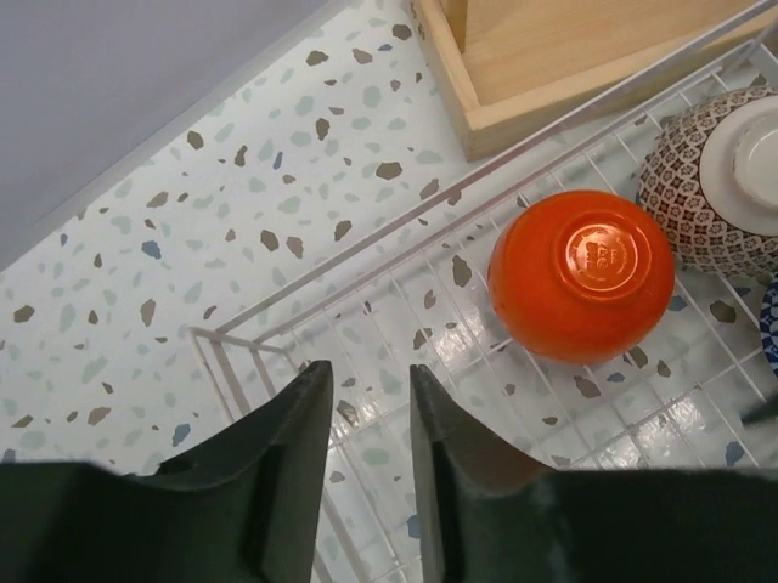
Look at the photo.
For someone standing in front of the camera and facing it, is the plain orange bowl at (581, 275) to their left or right? Answer: left
Suppose the image is cut down the middle and the two halves trade places. Would the part of the plain orange bowl at (581, 275) then sit in the left-hand half? Answer: yes
In photo terms, if a rope tied to the patterned bowl at (677, 184) is pulled rightwards, does the patterned bowl at (677, 184) move away from the centre or toward the centre? Answer: away from the centre
